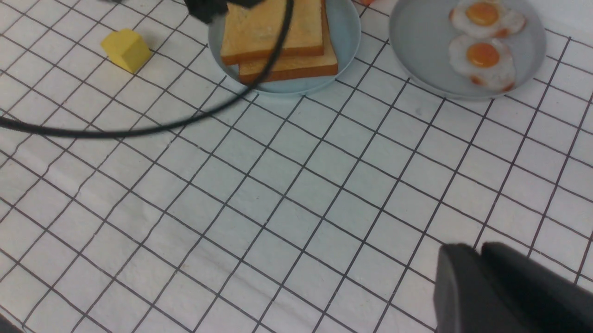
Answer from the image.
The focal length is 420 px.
The estimated depth of the surface at (x=527, y=230) from the camera is 0.428 m.
The z-distance from the camera to the surface at (x=46, y=77) is 0.521 m.
Measured from the camera, the closer of the surface at (x=297, y=38) and the surface at (x=333, y=287) is the surface at (x=333, y=287).
The z-distance from the camera to the surface at (x=297, y=243) is 0.428 m.
Relative to the camera, the surface at (x=134, y=234) sits at a depth of 0.436 m.
Taking depth into account, the surface at (x=527, y=230) and the surface at (x=46, y=77) are 0.581 m apart.
The range from the camera to the surface at (x=508, y=179) is 0.451 m.
The segment joining the surface at (x=134, y=234) and the surface at (x=297, y=38) has a length of 0.276 m.
